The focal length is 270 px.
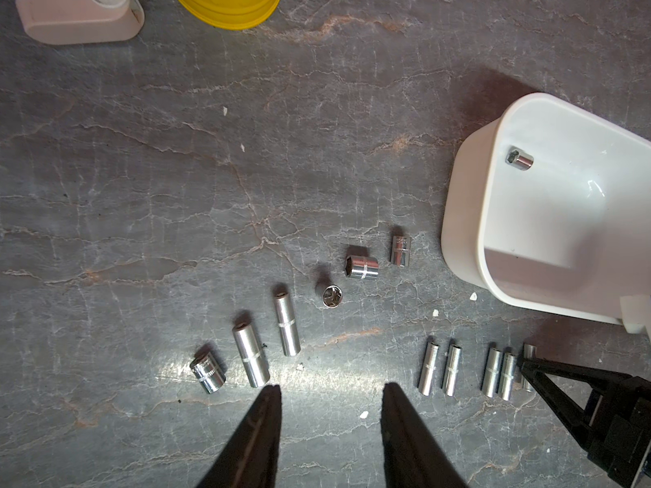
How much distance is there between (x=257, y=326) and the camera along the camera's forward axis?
0.770ft

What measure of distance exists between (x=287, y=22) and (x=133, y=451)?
1.130 feet

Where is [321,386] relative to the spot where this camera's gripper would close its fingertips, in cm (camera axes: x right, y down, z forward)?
(-0.6, 7.2, 15.6)

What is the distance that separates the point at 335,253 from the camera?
0.249m

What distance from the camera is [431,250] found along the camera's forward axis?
0.274 m

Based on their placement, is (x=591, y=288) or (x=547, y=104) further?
(x=591, y=288)

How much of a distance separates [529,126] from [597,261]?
0.197m

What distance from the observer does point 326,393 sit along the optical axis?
0.831ft

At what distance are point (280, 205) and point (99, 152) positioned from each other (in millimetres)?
133

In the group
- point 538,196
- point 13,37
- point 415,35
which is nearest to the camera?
point 13,37

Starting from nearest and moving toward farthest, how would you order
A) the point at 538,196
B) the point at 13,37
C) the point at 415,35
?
the point at 13,37 < the point at 415,35 < the point at 538,196

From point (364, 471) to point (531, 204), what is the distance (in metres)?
0.314

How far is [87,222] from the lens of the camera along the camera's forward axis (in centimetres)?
20.0

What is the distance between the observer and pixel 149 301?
21.3cm

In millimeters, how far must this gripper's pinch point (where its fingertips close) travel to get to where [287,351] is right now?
144

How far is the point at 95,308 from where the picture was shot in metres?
0.204

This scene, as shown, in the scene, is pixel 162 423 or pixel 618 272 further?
pixel 618 272

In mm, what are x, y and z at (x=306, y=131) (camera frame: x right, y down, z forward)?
(-17, -91, 237)

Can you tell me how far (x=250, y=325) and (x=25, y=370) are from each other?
0.505 feet

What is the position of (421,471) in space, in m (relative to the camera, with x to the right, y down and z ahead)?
(0.021, 0.047, 0.060)

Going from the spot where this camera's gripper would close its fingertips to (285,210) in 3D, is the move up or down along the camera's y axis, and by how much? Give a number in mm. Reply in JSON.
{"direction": "up", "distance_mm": 77}

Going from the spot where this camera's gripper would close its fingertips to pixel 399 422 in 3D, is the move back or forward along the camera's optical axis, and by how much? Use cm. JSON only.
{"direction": "back", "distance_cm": 2.0}

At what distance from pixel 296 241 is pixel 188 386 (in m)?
0.140

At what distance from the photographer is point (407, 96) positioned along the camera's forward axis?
260mm

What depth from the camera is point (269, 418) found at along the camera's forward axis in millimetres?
80

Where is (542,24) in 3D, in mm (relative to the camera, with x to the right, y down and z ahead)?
(239, -227, 296)

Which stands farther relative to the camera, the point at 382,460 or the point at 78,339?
the point at 382,460
